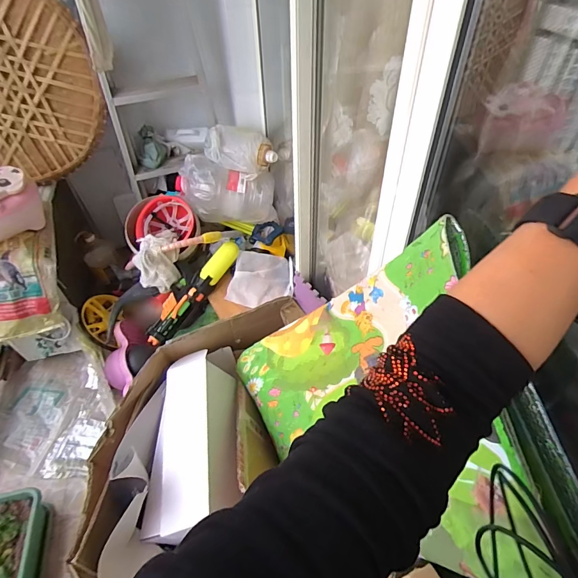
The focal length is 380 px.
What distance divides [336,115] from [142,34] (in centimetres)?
84.5

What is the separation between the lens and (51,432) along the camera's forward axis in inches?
56.59

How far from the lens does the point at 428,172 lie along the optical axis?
0.556 metres

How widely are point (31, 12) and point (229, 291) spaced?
121.6 cm

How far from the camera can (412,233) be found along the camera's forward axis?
24.83 inches

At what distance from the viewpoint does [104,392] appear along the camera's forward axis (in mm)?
1503

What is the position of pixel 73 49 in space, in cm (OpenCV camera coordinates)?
(-82.2, -91.2, 145.4)

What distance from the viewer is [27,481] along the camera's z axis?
51.67 inches

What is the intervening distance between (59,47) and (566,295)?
1.789 metres

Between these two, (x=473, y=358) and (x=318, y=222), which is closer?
(x=473, y=358)

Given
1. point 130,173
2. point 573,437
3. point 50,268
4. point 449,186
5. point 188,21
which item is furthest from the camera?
point 130,173

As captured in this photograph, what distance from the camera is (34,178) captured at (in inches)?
59.23

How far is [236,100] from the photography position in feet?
5.695

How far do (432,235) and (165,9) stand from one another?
143.6 cm

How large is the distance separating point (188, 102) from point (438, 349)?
1729 millimetres

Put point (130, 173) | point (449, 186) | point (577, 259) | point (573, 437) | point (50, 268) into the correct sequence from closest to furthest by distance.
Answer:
point (577, 259)
point (449, 186)
point (573, 437)
point (50, 268)
point (130, 173)

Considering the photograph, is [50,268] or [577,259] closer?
[577,259]

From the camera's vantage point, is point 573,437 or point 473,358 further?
point 573,437

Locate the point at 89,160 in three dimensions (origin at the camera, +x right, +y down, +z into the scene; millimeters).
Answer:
(-874, -563, 1670)

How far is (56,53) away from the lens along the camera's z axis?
1.429 meters

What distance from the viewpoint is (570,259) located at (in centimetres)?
23.3

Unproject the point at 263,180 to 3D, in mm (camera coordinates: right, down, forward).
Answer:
(-107, -459, 1618)

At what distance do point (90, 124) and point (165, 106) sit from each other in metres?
0.315
